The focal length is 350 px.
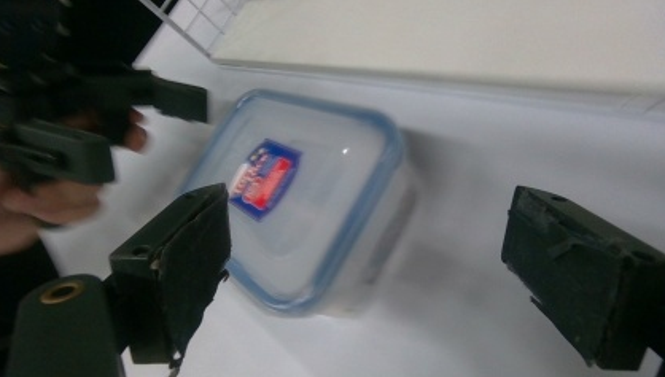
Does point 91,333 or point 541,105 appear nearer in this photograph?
point 91,333

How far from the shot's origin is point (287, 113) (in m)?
0.174

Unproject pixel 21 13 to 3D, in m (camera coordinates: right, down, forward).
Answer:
(-0.171, -0.096, 0.189)

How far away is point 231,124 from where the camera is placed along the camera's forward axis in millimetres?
199

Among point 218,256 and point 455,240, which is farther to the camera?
point 455,240

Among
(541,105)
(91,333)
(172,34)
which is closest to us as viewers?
(91,333)

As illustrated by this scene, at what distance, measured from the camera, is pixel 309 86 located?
26.0cm

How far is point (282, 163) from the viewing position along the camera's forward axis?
15.8 centimetres

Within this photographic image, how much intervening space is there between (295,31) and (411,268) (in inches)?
8.36

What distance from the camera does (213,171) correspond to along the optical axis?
0.618ft

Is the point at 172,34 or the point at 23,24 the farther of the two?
the point at 172,34

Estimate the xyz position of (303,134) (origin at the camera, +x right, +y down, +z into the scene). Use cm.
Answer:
(-1.4, -2.5, 16.0)

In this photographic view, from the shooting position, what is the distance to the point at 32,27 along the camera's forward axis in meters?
0.196

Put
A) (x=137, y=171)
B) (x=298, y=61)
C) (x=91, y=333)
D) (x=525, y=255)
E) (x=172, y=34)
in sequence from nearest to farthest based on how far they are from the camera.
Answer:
(x=91, y=333), (x=525, y=255), (x=298, y=61), (x=137, y=171), (x=172, y=34)

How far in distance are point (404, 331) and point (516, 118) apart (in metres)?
0.111

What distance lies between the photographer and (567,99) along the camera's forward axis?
0.152 meters

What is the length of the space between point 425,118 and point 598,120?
77 millimetres

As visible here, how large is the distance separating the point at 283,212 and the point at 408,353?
7.9cm

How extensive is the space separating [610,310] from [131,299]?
0.086 metres

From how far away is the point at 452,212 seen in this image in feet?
0.527

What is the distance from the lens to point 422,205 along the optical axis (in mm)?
170

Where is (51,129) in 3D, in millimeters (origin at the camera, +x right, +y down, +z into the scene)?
(-124, -26, 151)

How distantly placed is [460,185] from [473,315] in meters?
0.059
